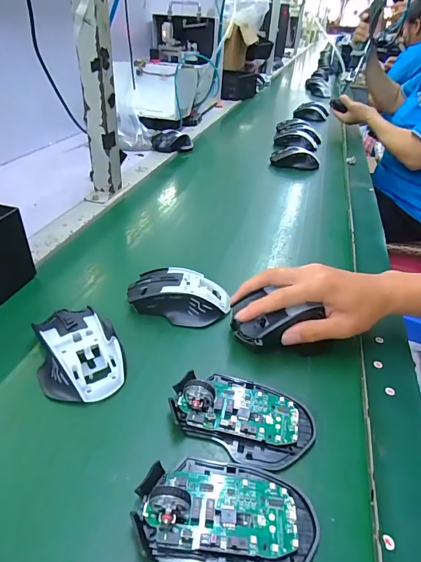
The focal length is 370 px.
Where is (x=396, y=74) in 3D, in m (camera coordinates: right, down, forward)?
(0.885, -0.985, 1.743)

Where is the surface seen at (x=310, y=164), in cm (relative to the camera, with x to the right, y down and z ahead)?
(23.1, -27.0, 84.8)

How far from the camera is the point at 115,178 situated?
651mm

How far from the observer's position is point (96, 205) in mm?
625

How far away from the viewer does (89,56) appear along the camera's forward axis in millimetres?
541

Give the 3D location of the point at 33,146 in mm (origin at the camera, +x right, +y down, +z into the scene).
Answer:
(-408, -310, 847)

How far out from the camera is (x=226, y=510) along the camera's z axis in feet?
0.81

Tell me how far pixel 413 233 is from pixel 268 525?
105.6cm

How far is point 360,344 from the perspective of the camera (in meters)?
0.39

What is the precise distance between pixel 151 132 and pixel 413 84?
0.86 metres

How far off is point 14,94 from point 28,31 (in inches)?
5.20

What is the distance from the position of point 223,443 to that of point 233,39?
1.82m

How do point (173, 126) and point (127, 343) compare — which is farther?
point (173, 126)

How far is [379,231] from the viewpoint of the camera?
611mm

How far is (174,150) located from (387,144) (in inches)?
24.25

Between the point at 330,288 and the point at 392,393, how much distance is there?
11.1cm

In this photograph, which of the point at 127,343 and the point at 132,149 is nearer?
the point at 127,343

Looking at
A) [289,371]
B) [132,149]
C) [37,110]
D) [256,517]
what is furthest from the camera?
[132,149]

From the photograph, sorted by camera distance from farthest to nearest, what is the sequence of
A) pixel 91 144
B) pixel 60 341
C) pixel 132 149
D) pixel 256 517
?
1. pixel 132 149
2. pixel 91 144
3. pixel 60 341
4. pixel 256 517

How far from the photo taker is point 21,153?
0.85 meters

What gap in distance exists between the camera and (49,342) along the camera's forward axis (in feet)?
1.07

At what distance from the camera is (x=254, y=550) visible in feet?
0.76
